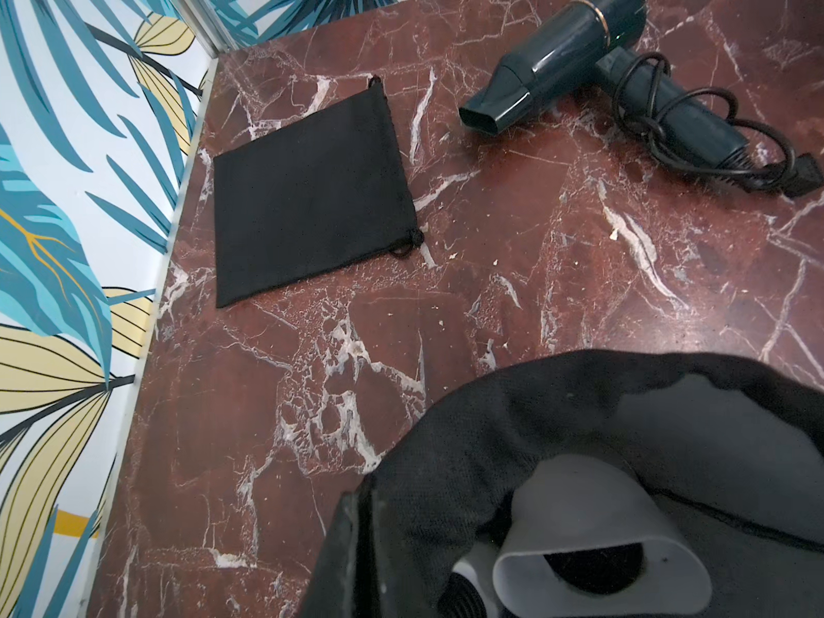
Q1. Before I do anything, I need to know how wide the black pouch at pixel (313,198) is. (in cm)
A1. 24.4 cm

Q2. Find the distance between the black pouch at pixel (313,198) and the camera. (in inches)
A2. 16.2 in

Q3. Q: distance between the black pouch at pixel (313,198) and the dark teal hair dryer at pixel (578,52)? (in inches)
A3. 11.2 in

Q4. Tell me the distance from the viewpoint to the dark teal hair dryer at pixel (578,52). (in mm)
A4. 310 mm

